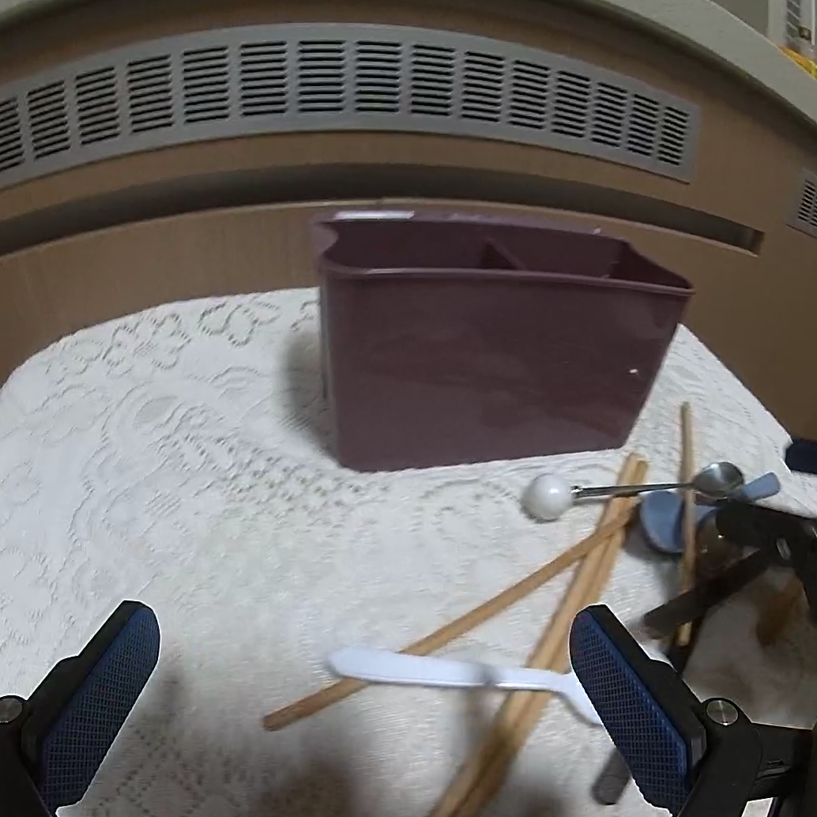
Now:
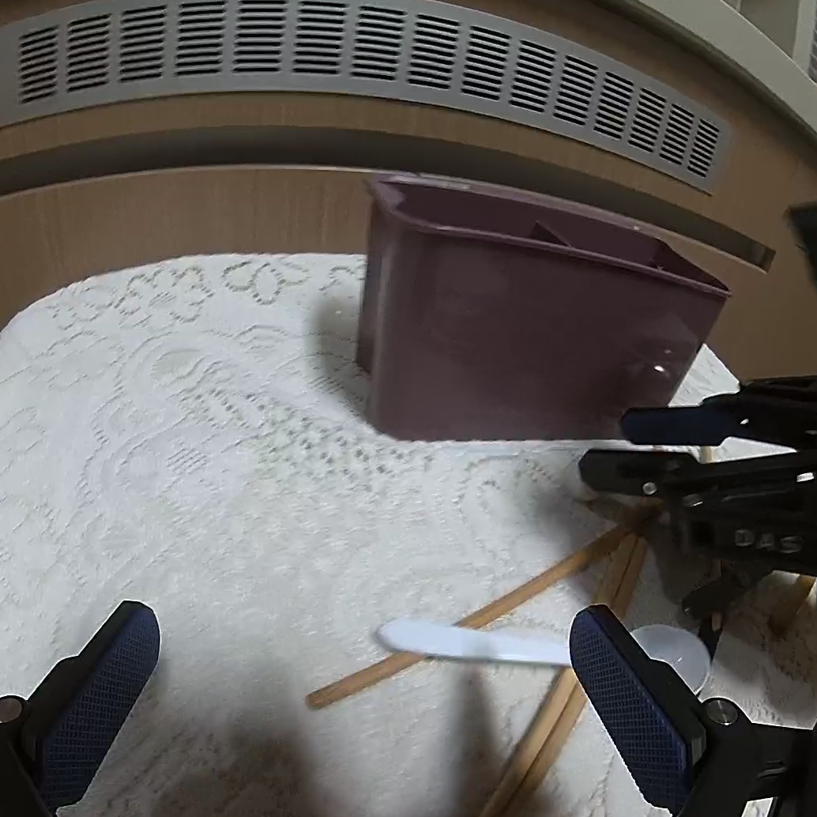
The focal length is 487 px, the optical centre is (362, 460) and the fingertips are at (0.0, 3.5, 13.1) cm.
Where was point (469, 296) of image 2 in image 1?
[411, 332]
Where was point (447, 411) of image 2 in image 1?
[406, 440]
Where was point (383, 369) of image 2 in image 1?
[337, 406]
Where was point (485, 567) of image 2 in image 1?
[441, 592]
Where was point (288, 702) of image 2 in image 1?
[247, 724]
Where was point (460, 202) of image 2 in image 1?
[399, 235]
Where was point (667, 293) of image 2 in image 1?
[624, 300]
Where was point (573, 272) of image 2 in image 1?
[519, 293]
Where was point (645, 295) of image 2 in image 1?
[600, 305]
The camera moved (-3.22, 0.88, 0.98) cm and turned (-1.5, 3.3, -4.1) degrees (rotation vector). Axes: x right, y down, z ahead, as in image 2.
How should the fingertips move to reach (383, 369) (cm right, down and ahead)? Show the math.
In image 1: (337, 406)
Lens distortion: small
With the camera's turn undone = (337, 406) rotated by (1.5, -3.3, 4.1) degrees = (313, 390)
Shift in x = 313 − 383 = -70 px
Pixels from centre = 313 − 362 = -49 px
Depth = (focal length × move right − pixels from centre × move ahead) ÷ shift = (487 × (-3.22) − (-49) × 0.98) ÷ (-70) = (-1568.14 − (-48.02)) ÷ (-70) = -1520.12 ÷ (-70) = 21.7 cm
Right of the camera = (x − centre x) × depth ÷ focal length = (383 − 362) × 21.7 ÷ 487 = 0.9 cm
Down from the camera = (y − centre y) × depth ÷ focal length = (369 − 460) × 21.7 ÷ 487 = -4.1 cm
Offset = (right, down, depth) − fingertips = (0.9, -4.1, 21.7) − (0.0, 3.5, 13.1) = (0.9, -7.6, 8.6) cm
Between the fingers? no
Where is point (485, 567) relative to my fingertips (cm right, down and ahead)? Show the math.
In image 1: (441, 592)
Lens distortion: small
With the camera's turn undone = (441, 592) rotated by (1.5, -3.3, 4.1) degrees = (403, 582)
Shift in x = 403 − 485 = -82 px
Pixels from centre = 403 − 362 = 41 px
Depth = (focal length × move right − pixels from centre × move ahead) ÷ shift = (487 × (-3.22) − 41 × 0.98) ÷ (-82) = (-1568.14 − 40.18) ÷ (-82) = -1608.32 ÷ (-82) = 19.6 cm
Right of the camera ≈ 5.2 cm
Down from the camera ≈ 4.5 cm
Offset = (right, down, depth) − fingertips = (5.2, 4.5, 19.6) − (0.0, 3.5, 13.1) = (5.2, 1.0, 6.5) cm
Between the fingers? no
